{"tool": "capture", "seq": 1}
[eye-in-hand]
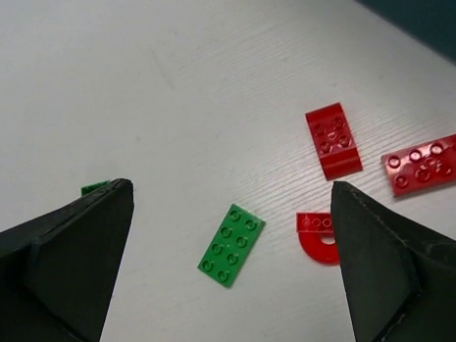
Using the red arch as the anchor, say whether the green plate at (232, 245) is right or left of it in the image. left
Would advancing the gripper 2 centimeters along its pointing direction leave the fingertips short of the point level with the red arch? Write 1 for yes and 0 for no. 1
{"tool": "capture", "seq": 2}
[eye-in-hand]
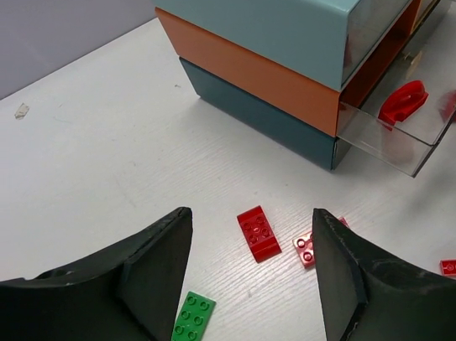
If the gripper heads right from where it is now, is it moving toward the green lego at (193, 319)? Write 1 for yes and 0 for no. 0
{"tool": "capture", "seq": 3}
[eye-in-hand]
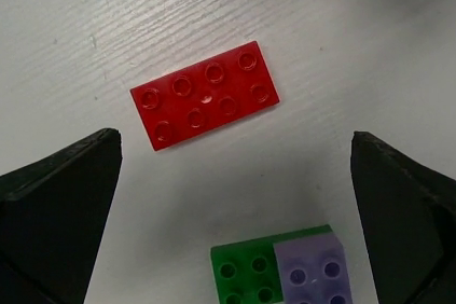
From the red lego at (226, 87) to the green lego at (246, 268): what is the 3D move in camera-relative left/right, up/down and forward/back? 0.9 centimeters right, 9.0 centimeters down, 1.3 centimeters forward
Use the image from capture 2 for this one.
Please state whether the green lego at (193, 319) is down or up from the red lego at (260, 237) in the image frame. down
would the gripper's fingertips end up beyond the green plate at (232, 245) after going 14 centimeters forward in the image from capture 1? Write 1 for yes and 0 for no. 1
